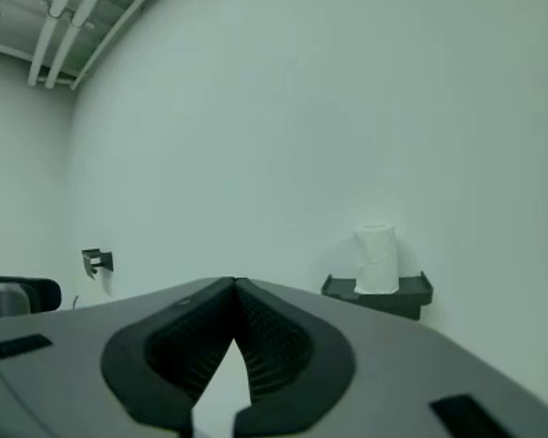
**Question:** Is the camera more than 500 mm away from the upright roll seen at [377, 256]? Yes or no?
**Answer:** no

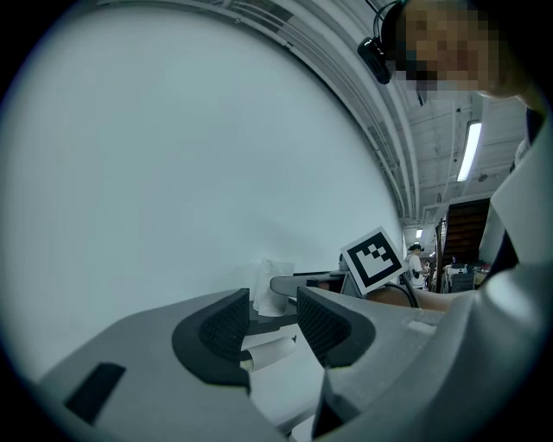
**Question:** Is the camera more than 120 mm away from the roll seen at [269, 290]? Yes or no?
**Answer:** yes

